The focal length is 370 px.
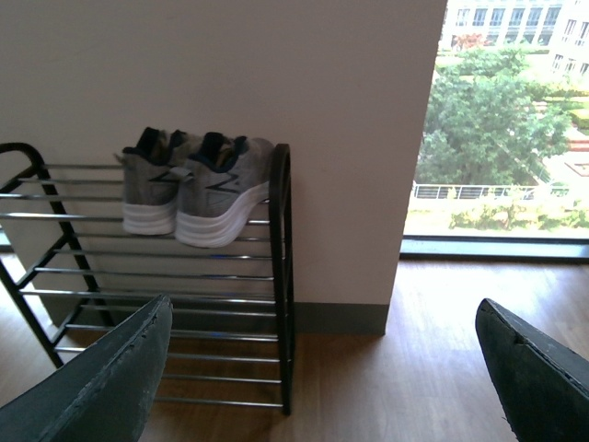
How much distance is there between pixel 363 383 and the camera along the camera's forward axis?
32.32 inches

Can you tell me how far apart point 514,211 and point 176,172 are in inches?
46.28

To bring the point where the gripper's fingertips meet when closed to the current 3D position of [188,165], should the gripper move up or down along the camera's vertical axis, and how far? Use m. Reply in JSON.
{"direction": "up", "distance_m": 0.092}

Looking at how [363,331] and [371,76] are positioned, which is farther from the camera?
[363,331]

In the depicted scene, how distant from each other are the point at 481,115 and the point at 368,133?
2.110ft

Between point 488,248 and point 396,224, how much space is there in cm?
72.2

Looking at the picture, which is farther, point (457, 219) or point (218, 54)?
point (457, 219)

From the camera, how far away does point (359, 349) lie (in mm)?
889

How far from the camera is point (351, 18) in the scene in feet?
1.599

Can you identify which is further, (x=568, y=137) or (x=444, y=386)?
(x=568, y=137)

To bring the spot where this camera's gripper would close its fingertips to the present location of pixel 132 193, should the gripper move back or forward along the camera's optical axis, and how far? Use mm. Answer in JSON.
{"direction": "forward", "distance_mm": 349}

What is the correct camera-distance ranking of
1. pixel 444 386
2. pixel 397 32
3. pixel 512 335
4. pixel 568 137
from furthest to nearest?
pixel 568 137, pixel 444 386, pixel 397 32, pixel 512 335

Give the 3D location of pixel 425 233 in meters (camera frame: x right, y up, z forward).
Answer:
(0.458, -0.028, 1.279)

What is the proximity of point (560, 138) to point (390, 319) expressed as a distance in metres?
0.739

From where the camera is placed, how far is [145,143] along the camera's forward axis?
47.0 cm

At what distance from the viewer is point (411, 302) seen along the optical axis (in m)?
1.021

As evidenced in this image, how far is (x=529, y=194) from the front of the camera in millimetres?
1176

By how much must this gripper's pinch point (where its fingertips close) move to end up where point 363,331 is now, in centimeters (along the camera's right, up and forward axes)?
(16.0, -23.8, 80.0)

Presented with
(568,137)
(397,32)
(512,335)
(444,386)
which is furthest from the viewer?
(568,137)

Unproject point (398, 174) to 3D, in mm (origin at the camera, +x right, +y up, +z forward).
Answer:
(174, 85, 616)

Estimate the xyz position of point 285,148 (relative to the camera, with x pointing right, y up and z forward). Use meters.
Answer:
(-0.012, 0.101, 0.484)

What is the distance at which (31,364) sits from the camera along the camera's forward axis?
32.41 inches

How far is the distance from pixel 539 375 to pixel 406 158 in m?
0.557

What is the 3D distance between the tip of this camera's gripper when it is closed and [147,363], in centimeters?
4.6

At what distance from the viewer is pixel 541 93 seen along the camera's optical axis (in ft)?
3.257

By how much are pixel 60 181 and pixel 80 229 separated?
4.72 inches

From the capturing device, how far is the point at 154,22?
49.8 cm
